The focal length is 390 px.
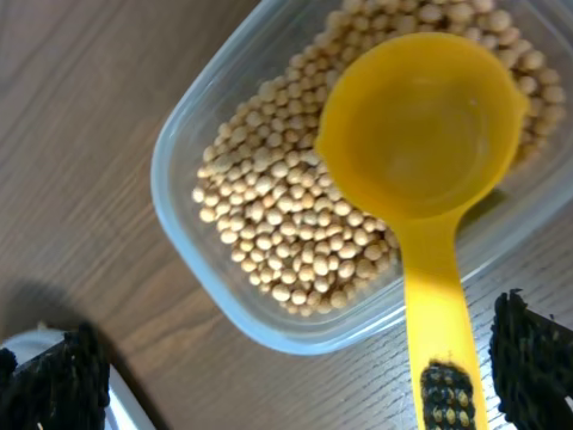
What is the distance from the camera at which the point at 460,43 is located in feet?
0.404

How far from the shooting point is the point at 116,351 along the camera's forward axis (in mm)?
280

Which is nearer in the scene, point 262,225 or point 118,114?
point 262,225

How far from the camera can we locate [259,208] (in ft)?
0.554

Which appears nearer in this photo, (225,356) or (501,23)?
(501,23)

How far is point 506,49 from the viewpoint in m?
0.133

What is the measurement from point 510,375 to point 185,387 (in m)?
0.232

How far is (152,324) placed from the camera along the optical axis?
265 mm

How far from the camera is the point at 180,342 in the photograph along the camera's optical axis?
10.19 inches

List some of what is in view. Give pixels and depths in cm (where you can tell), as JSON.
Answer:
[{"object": "glossy yellow scoop", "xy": [420, 120], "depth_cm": 14.2}, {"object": "clear plastic tub", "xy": [176, 192]}]

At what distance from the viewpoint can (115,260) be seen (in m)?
0.270

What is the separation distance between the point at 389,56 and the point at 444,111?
28 mm

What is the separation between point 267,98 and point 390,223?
0.076 m

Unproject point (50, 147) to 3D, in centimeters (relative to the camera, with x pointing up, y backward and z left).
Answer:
(4.9, -27.9, 17.2)

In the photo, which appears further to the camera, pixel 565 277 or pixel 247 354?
pixel 247 354

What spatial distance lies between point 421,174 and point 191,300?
6.76 inches

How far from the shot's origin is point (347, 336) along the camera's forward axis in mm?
145

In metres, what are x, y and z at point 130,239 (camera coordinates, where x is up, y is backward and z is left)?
(-0.017, -0.263, 0.106)
